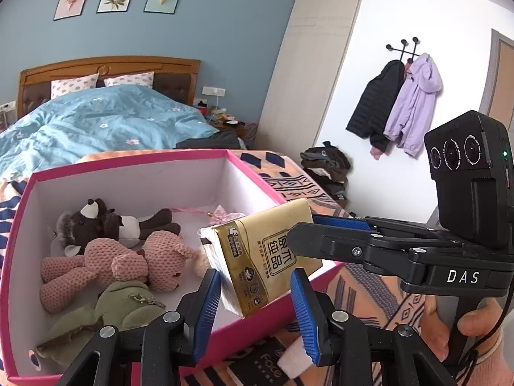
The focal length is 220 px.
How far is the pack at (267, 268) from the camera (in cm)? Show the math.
Physical span ≈ 5.0 cm
Edges: (251, 215), (276, 298)
Span in pixels = √((276 - 251)² + (298 - 215)²) = 87 px
Distance from the camera = focal length · physical span / span in pixels = 220 · 5.0 / 87 = 12.6 cm
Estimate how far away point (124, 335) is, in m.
0.065
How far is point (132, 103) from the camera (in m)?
1.185
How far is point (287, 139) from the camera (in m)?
2.081
